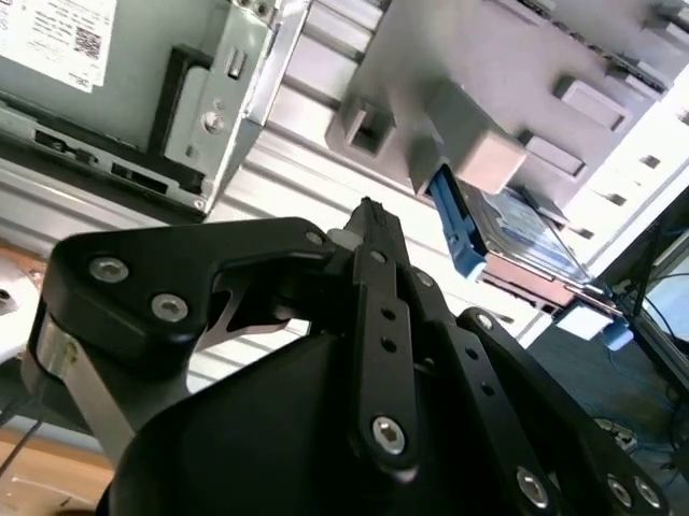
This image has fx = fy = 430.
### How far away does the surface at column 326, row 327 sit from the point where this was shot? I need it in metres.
0.108 metres

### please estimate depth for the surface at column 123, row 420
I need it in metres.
0.066 metres

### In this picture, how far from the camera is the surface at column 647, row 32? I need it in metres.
0.299 metres

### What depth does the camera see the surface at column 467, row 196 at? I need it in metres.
0.287 metres

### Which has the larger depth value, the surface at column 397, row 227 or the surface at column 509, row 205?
the surface at column 509, row 205

